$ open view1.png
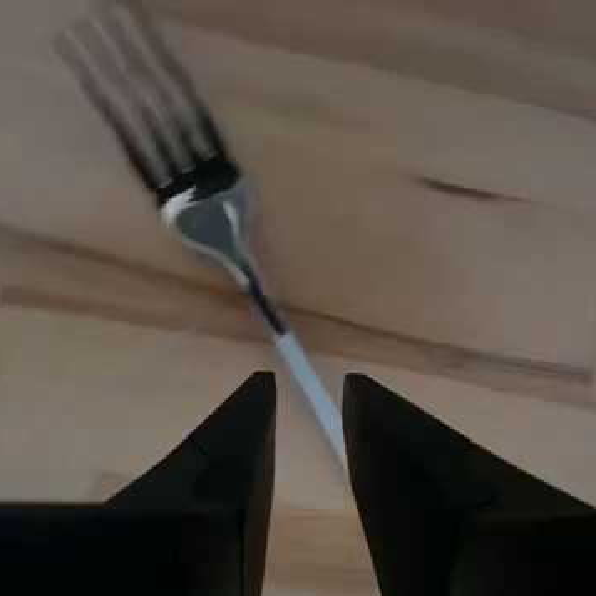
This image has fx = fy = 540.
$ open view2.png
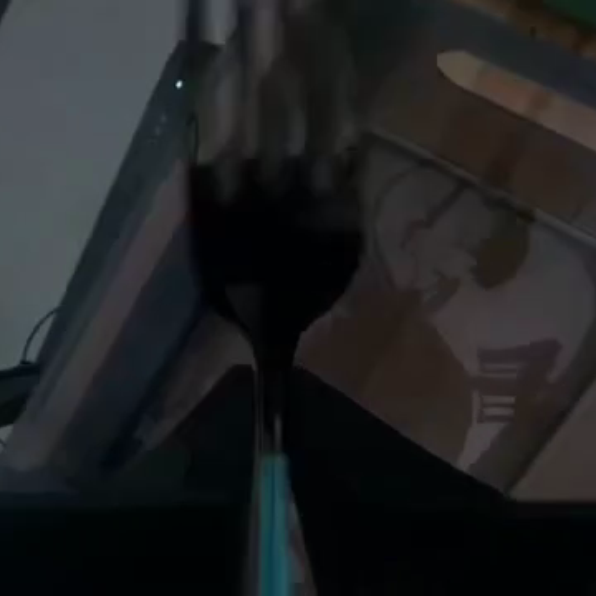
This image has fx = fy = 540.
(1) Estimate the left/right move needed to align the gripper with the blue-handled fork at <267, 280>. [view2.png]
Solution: Left by 0.003 m.
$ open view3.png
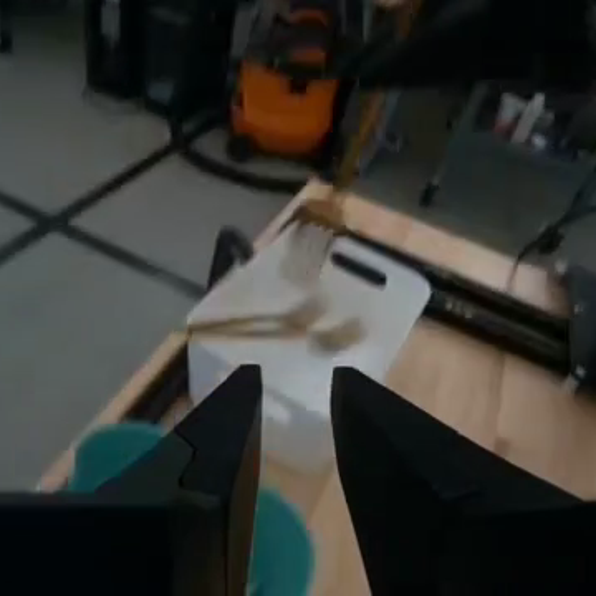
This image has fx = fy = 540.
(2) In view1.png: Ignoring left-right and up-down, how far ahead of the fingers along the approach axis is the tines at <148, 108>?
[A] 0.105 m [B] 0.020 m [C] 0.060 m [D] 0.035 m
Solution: D
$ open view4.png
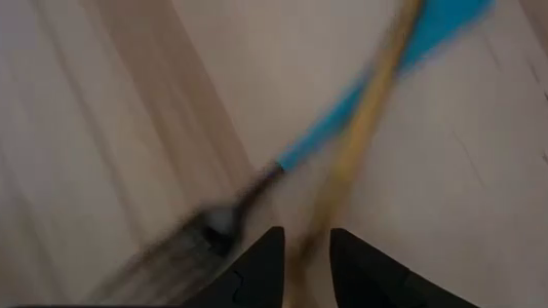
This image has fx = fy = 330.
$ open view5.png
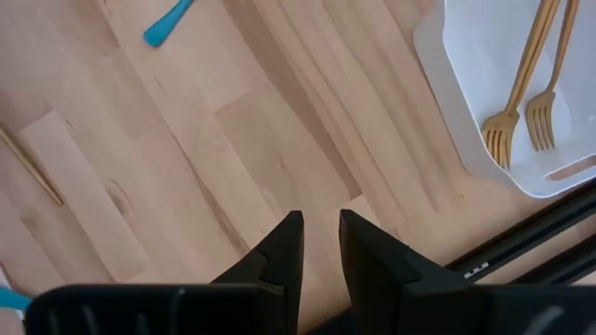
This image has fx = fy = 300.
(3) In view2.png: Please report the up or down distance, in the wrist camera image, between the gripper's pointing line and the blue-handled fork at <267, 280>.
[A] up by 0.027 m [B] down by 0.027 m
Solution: A
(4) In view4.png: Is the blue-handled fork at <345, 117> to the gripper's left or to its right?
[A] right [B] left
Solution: A
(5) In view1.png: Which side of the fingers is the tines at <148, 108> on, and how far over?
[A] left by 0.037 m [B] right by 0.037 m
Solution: A
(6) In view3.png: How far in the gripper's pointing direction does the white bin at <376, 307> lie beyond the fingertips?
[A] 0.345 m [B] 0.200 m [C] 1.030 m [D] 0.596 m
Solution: A
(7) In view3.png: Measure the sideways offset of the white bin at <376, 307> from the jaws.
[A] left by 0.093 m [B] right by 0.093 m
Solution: B
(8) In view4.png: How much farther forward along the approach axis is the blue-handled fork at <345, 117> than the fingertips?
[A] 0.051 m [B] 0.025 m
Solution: B
